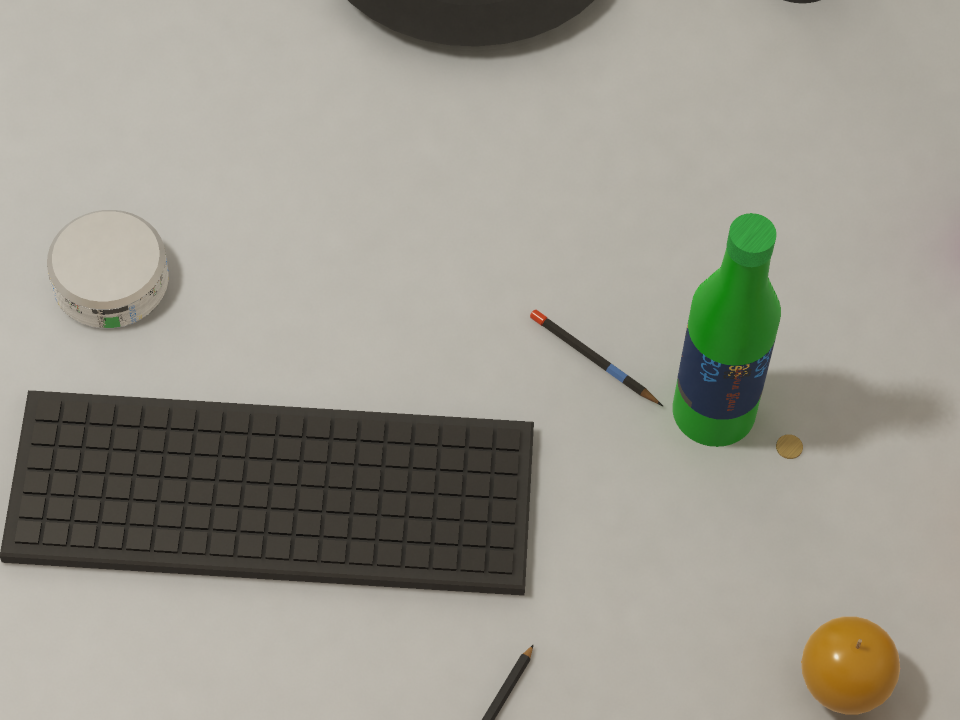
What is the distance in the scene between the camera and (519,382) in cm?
177.6

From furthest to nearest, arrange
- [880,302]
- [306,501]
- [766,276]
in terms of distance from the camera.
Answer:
[880,302]
[306,501]
[766,276]

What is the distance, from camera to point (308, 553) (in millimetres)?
1685

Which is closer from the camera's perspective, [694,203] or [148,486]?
[148,486]

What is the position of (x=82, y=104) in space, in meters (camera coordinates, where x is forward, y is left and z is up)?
(1.890, 0.303, 0.195)

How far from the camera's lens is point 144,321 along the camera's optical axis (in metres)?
1.794

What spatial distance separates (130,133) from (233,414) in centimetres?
26.8

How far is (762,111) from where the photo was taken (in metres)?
1.902

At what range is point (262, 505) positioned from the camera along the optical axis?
1.703 metres

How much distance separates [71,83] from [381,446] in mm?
404

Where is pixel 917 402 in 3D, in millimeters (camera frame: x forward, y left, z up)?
(1776, -314, -30)

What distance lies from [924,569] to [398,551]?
363mm

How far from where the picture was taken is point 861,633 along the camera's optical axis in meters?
1.621

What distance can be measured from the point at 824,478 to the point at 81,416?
523mm

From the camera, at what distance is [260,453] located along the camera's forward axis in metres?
1.723

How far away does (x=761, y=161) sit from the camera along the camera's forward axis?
1878 mm

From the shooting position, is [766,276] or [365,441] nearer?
[766,276]
